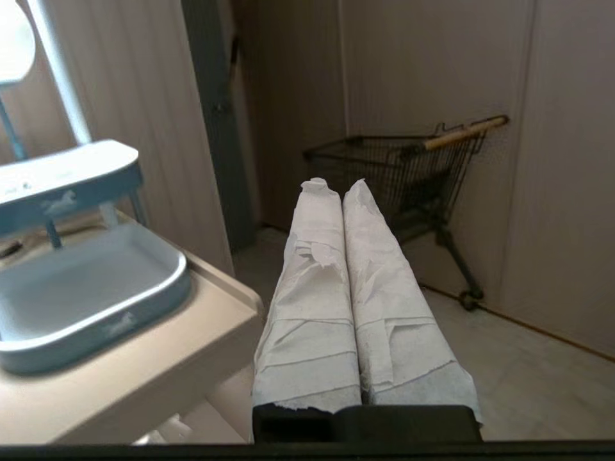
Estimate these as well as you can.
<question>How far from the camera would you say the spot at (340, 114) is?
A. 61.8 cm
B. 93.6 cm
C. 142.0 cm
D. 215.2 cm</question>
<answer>D</answer>
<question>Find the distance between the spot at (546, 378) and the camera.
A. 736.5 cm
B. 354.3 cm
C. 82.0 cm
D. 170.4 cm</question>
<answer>D</answer>
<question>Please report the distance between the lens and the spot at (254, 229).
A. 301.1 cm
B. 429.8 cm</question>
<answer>A</answer>
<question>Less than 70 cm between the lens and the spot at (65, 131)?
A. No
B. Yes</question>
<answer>A</answer>
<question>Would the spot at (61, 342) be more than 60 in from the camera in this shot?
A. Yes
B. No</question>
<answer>B</answer>
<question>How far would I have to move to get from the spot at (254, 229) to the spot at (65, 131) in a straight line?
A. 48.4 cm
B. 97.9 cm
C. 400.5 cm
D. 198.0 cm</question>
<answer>D</answer>
